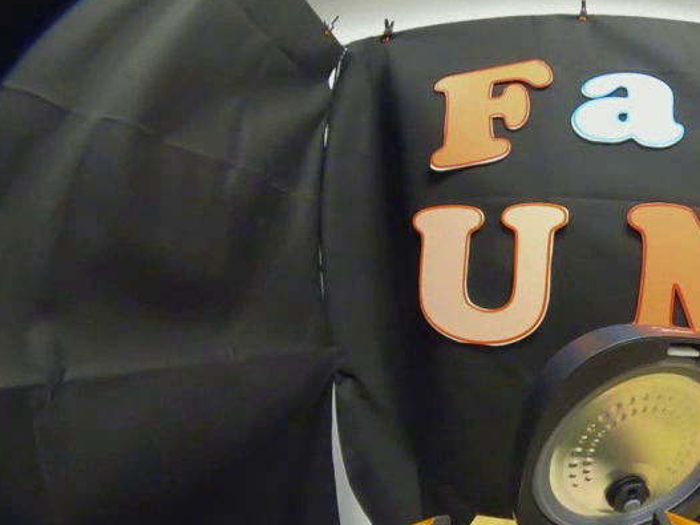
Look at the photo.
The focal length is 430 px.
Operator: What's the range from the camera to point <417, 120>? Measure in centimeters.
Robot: 96.2 cm
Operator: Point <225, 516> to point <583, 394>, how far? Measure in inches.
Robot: 26.9 in
